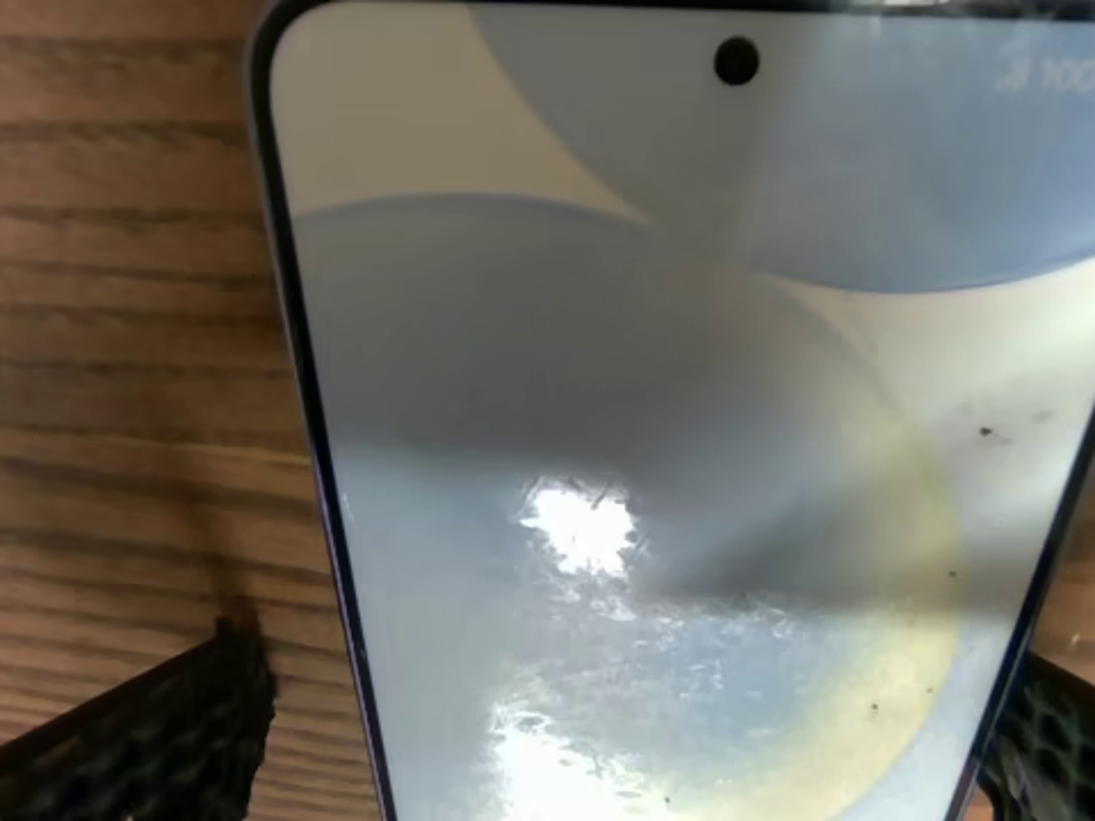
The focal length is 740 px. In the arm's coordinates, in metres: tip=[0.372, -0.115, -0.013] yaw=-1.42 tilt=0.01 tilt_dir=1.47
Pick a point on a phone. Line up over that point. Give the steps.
Phone: pixel (722, 254)
Spot straight below the gripper: (617, 674)
Error right in the image ≈ 0.009 m
Error up in the image ≈ 0.055 m
Image right, in the arm's axes = (cos(yaw), sin(yaw)) = (cos(-1.42), sin(-1.42)) = (0.150, -0.989)
Image up, in the arm's axes = (-sin(yaw), cos(yaw)) = (0.989, 0.150)
Move = error right * image right + error up * image up = 0.009 * (0.150, -0.989) + 0.055 * (0.989, 0.150) = (0.056, -0.001) m
New position = tip + move = (0.372, -0.115) + (0.056, -0.001) = (0.428, -0.116) m
Distance to move = sqrt(0.056^2 + (-0.001)^2) = 0.056 m
Lined up before moving (within 0.02 m)? 0.056 >= 0.02, so no
